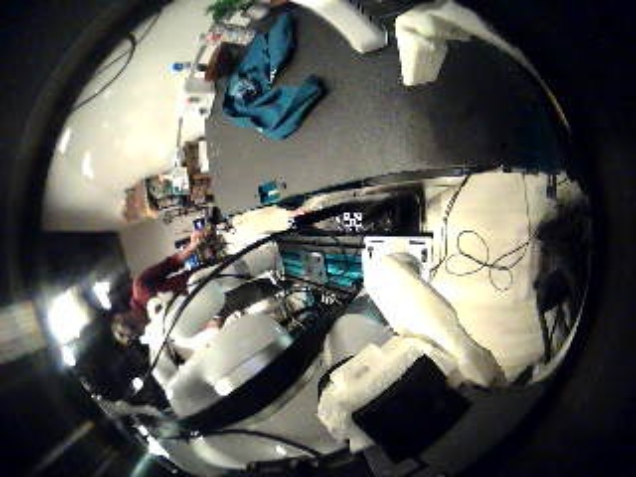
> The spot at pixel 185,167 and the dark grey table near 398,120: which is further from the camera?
The spot at pixel 185,167
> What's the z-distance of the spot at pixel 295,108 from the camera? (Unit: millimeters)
Around 206 millimeters
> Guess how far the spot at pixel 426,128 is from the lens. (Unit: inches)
Around 5.0 inches
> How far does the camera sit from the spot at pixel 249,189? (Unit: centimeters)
Around 43.2 centimeters
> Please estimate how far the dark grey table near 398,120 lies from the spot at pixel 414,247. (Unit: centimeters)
Around 21.2 centimeters
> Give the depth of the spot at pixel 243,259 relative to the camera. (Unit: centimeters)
Around 50.5 centimeters
